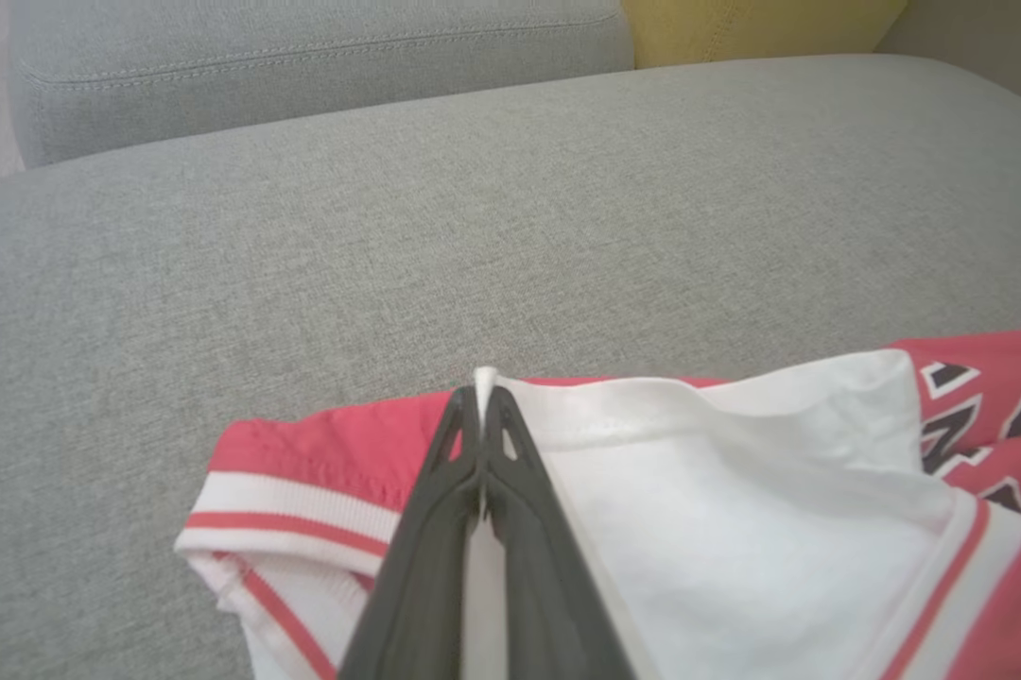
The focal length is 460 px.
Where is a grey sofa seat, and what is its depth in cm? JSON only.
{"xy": [137, 72], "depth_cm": 30.8}
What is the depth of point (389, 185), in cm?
20.1
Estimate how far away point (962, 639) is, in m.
0.095
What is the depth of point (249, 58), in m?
0.330
